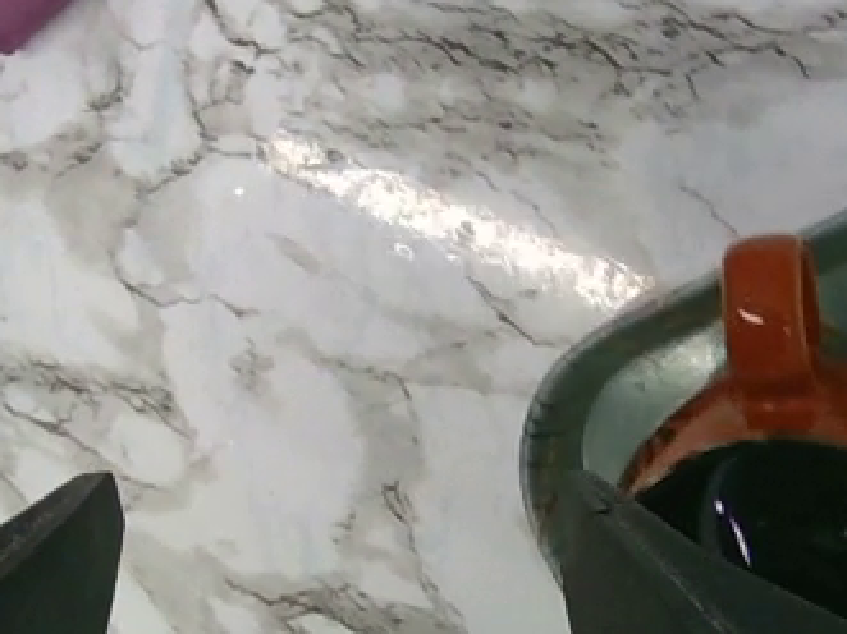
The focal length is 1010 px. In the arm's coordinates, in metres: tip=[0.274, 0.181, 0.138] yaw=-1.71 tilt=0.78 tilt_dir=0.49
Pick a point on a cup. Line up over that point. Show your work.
Cup: at (820, 466)
Spot straight below the gripper: (575, 343)
Error right in the picture: about 0.059 m
Error up in the picture: about -0.007 m
Picture right, in the arm's axes = (cos(yaw), sin(yaw)) = (cos(-1.71), sin(-1.71)) = (-0.139, -0.990)
Picture up, in the arm's axes = (-sin(yaw), cos(yaw)) = (0.990, -0.139)
Move = error right * picture right + error up * picture up = 0.059 * (-0.139, -0.990) + (-0.007) * (0.990, -0.139) = (-0.015, -0.057) m
Target = tip + move = (0.274, 0.181) + (-0.015, -0.057) = (0.259, 0.124) m
Distance to move = sqrt((-0.015)^2 + (-0.057)^2) = 0.059 m
Lined up already (within 0.02 m)? 0.059 >= 0.02, so no
